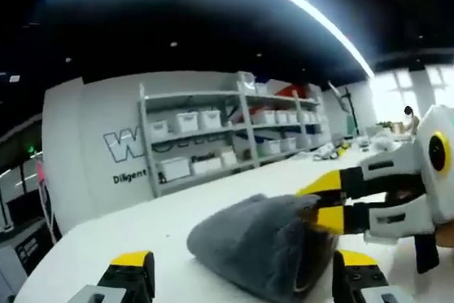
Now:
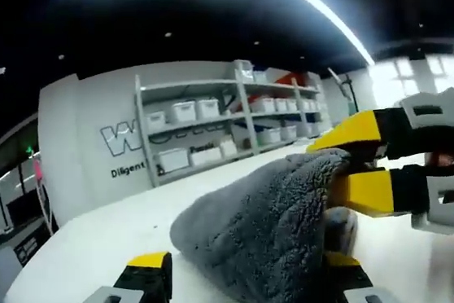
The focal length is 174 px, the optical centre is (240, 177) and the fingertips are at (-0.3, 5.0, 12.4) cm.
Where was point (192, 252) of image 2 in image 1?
[207, 259]
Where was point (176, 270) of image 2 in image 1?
[193, 272]
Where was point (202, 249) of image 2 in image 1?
[215, 256]
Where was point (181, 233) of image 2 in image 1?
[199, 243]
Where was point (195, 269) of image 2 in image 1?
[209, 271]
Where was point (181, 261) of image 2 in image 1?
[196, 266]
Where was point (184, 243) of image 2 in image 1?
[202, 251]
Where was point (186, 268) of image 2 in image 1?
[201, 271]
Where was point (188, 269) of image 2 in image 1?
[203, 272]
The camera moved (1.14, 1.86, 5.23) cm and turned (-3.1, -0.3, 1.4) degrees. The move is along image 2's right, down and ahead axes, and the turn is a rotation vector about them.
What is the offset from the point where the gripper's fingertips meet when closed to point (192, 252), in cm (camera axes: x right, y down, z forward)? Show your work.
Match in image 1: (207, 259)
Lens distortion: too large to triangulate
Depth ~ 14.3 cm
Right of the camera ~ -4.4 cm
Down from the camera ~ 6.9 cm
From the fingertips = (right, down, depth) - fingertips = (-4.4, 6.9, 14.3) - (-0.3, 5.0, 12.4) = (-4.1, 1.9, 1.9) cm
If I closed now, would that point be between the fingertips? no
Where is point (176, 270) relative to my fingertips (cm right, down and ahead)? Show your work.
Match in image 1: (193, 272)
Lens distortion: too large to triangulate
Depth ~ 18.1 cm
Right of the camera ~ -7.8 cm
Down from the camera ~ 11.4 cm
From the fingertips = (right, down, depth) - fingertips = (-7.8, 11.4, 18.1) - (-0.3, 5.0, 12.4) = (-7.5, 6.4, 5.7) cm
If I closed now, would that point be between the fingertips? no
